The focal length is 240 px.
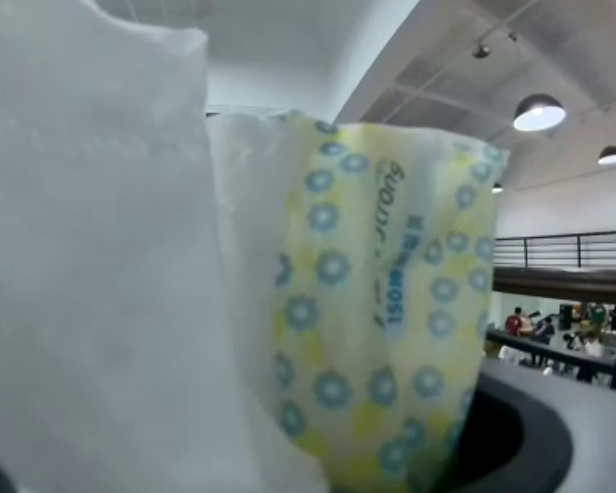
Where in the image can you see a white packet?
[376,310]

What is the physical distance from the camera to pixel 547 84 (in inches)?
84.07

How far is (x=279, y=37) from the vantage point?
1.973 metres

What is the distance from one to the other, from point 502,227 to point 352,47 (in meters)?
5.889

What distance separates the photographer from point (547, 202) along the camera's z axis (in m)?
3.674

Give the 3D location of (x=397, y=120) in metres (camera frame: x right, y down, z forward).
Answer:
(1.570, -2.309, 3.856)

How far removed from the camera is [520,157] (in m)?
4.068

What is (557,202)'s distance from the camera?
11.349 ft

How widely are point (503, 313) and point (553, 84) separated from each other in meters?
5.830

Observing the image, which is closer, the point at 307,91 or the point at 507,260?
the point at 307,91

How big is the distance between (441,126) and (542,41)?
2491mm

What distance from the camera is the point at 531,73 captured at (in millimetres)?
2057

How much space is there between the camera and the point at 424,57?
231.9cm

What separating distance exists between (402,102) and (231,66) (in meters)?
2.607

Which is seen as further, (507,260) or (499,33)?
(507,260)

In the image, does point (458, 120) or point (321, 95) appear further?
point (458, 120)

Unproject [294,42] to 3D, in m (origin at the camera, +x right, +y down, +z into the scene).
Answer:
(-0.209, -2.032, 1.999)

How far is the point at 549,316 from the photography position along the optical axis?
174.67 inches
